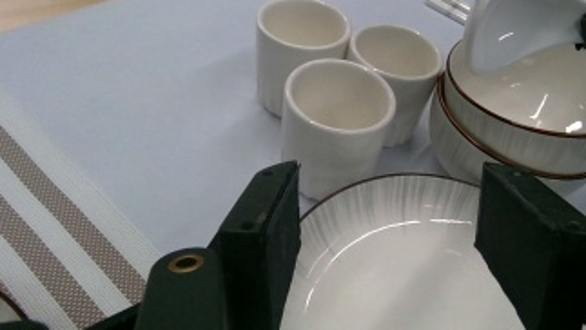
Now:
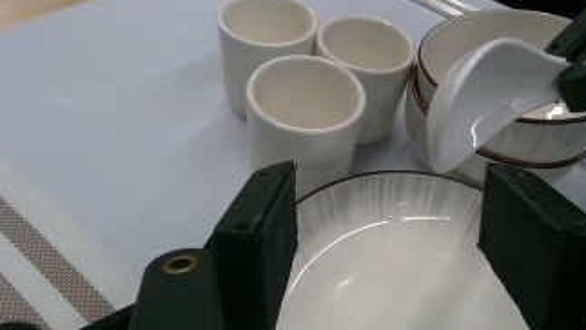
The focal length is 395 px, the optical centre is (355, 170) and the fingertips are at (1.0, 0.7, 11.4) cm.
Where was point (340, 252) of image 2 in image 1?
[363, 249]
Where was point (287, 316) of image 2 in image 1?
[308, 309]
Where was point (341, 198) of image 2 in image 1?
[367, 197]
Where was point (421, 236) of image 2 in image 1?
[440, 238]
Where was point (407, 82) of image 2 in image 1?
[433, 89]
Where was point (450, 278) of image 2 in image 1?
[464, 278]
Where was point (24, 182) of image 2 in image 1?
[67, 163]
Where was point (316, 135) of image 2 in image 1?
[348, 135]
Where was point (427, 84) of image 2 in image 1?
[453, 92]
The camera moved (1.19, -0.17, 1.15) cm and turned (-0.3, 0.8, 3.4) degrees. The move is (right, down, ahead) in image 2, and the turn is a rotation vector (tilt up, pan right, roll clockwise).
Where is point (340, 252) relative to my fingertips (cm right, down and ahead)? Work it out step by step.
In image 1: (363, 249)
Lens distortion: small
Without the rotation = (363, 249) rotated by (0.3, -0.8, -3.4) degrees = (362, 246)
Parallax in x = 362 - 340 = 22 px
Pixels from centre = 362 - 355 = 7 px
Depth = (focal length * move right - pixels from centre * move ahead) / parallax = (395 * 1.19 - 7 * 1.15) / 22 = (470.05 - 8.05) / 22 = 462 / 22 = 21.0 cm
Right of the camera = (x - centre x) * depth / focal length = (340 - 355) * 21.0 / 395 = -0.8 cm
Down from the camera = (y - centre y) * depth / focal length = (252 - 170) * 21.0 / 395 = 4.4 cm
Offset = (right, down, depth) - fingertips = (-0.8, 4.4, 21.0) - (1.0, 0.7, 11.4) = (-1.8, 3.7, 9.6) cm
Would the fingertips close on that exact spot? no
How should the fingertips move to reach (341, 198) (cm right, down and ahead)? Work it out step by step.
In image 1: (367, 197)
Lens distortion: small
Without the rotation = (367, 197) rotated by (0.3, -0.8, -3.4) degrees = (363, 194)
Parallax in x = 363 - 341 = 22 px
Pixels from centre = 363 - 355 = 8 px
Depth = (focal length * move right - pixels from centre * move ahead) / parallax = (395 * 1.19 - 8 * 1.15) / 22 = (470.05 - 9.2) / 22 = 460.85 / 22 = 20.9 cm
Right of the camera = (x - centre x) * depth / focal length = (341 - 355) * 20.9 / 395 = -0.7 cm
Down from the camera = (y - centre y) * depth / focal length = (198 - 170) * 20.9 / 395 = 1.5 cm
Offset = (right, down, depth) - fingertips = (-0.7, 1.5, 20.9) - (1.0, 0.7, 11.4) = (-1.7, 0.8, 9.5) cm
Would the fingertips close on that exact spot? no
